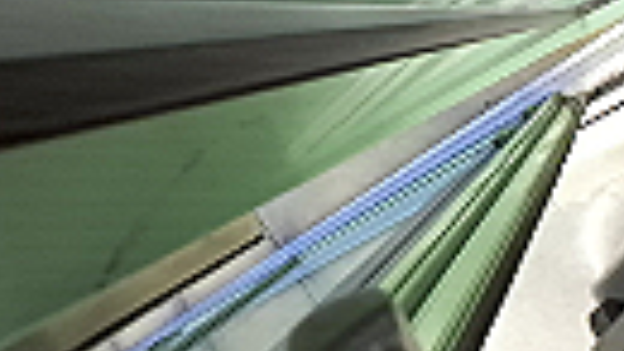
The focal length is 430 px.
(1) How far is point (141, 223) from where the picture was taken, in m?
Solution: 0.110 metres.
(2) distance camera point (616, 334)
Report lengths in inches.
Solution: 26.6 inches.
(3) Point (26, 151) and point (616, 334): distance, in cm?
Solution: 85.6 centimetres.
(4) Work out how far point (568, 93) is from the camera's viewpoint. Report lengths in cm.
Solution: 73.7 centimetres.
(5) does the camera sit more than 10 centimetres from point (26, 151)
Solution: No.
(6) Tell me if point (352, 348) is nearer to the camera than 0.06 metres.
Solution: No.
